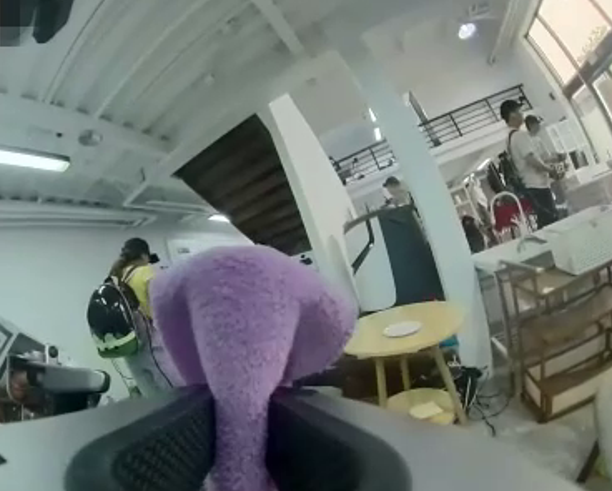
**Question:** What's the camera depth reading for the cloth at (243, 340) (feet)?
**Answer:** 0.3 ft

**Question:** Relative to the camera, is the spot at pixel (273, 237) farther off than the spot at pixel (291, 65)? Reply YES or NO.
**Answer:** YES

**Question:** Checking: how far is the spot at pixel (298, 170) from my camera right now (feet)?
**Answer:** 7.2 ft

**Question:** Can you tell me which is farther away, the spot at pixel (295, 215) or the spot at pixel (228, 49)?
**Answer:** the spot at pixel (295, 215)

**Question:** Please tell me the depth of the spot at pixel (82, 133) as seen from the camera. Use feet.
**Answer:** 4.5 ft

